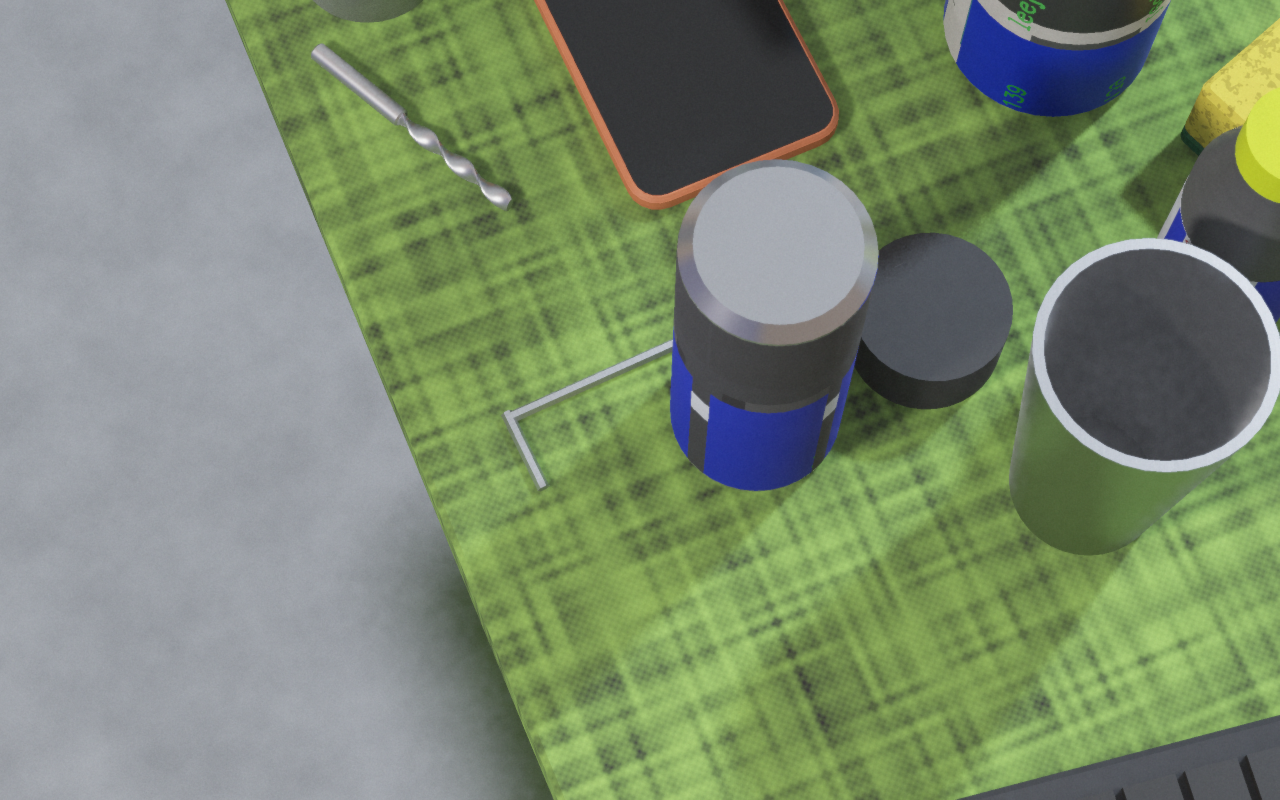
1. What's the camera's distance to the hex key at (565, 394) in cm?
about 77.0 cm
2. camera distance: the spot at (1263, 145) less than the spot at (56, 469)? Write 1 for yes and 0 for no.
1
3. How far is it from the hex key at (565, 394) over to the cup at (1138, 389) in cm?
about 17.5 cm
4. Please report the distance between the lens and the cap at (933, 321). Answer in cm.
about 75.4 cm
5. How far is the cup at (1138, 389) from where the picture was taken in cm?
about 74.1 cm
